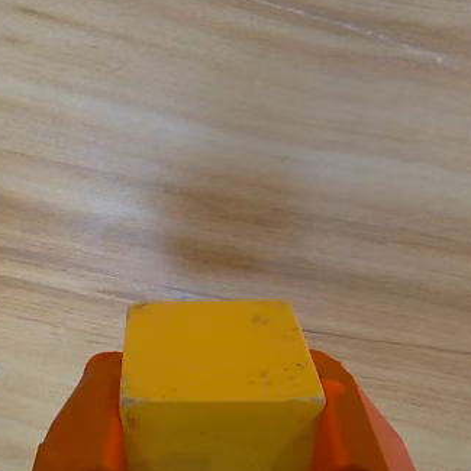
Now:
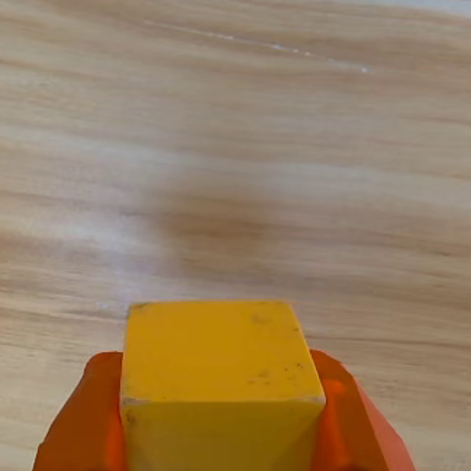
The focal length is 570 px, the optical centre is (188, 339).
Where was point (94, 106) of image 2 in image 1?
[147, 75]
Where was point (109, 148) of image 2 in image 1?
[158, 121]
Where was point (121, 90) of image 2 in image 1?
[177, 60]
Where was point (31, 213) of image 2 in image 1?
[68, 184]
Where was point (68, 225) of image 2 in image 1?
[107, 200]
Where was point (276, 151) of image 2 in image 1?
[334, 139]
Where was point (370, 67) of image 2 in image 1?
[445, 57]
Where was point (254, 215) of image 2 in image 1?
[303, 205]
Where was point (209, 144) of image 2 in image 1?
[265, 126]
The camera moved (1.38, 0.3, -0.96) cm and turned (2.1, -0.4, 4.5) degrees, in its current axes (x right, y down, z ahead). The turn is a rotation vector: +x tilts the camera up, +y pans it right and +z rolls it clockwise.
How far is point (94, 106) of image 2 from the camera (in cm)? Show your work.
Same point in image 1: (147, 75)
Lens distortion: small
Corrected for the turn = (147, 75) rotated by (-2.1, 0.4, -4.5) degrees = (132, 104)
Disparity in x = 132 − 94 = 38 px
Pixels from centre = 132 − 188 = -56 px
Depth = (focal length × move right − pixels from centre × move ahead) / disparity = (570 × 1.38 − (-56) × (-0.96)) / 38 = (786.6 − 53.76) / 38 = 732.84 / 38 = 19.3 cm
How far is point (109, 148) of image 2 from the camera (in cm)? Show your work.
Same point in image 1: (158, 121)
Lens distortion: small
Corrected for the turn = (158, 121) rotated by (-2.1, 0.4, -4.5) degrees = (146, 148)
Disparity in x = 146 − 109 = 37 px
Pixels from centre = 146 − 188 = -42 px
Depth = (focal length × move right − pixels from centre × move ahead) / disparity = (570 × 1.38 − (-42) × (-0.96)) / 37 = (786.6 − 40.32) / 37 = 746.28 / 37 = 20.2 cm
